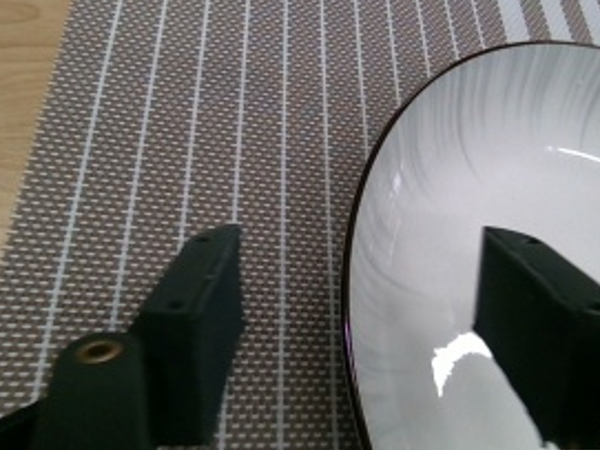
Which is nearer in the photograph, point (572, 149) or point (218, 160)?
point (218, 160)

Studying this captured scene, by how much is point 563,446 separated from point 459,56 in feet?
0.464

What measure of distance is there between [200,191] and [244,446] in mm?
63

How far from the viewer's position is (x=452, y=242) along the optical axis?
0.129 m

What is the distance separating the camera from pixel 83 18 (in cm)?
14.1

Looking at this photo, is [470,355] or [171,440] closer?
[171,440]

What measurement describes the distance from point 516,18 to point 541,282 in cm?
15.9

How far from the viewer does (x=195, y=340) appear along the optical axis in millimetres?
68

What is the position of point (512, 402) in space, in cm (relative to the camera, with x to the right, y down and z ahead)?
(5.4, 4.5, 11.8)

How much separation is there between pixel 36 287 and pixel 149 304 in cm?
5.3

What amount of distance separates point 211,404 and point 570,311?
0.181 ft

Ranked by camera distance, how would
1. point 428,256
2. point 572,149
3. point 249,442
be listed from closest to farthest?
point 249,442 < point 428,256 < point 572,149

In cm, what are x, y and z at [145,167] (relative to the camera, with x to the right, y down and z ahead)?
(-4.0, -1.5, 12.6)

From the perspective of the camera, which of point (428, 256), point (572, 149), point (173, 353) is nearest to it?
point (173, 353)

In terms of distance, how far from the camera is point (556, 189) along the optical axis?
0.150m

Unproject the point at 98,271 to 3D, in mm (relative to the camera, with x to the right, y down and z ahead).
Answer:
(-46, 11, 112)

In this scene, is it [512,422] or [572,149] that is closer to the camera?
[512,422]

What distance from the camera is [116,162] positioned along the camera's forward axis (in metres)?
0.124

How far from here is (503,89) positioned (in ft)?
0.453

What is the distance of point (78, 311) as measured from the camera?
4.23 inches

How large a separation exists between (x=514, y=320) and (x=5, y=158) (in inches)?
4.67

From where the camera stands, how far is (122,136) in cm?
12.8

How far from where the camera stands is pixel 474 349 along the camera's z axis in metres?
0.122
